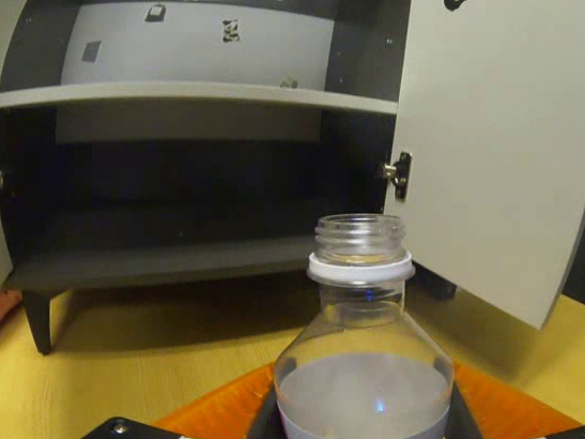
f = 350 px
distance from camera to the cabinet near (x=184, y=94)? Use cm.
28.3

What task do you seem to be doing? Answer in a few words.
Moving a bottle near an open cabinet

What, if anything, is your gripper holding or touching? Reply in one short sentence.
My gripper is holding a clear plastic bottle with no cap on it.

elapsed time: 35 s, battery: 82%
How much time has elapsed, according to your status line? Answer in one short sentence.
The elapsed time is 35 seconds.

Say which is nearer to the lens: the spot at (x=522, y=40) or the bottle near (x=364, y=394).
bottle near (x=364, y=394)

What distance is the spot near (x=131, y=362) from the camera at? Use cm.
32.5

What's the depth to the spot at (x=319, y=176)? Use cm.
58.0

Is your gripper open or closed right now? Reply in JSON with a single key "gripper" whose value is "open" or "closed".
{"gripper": "closed"}

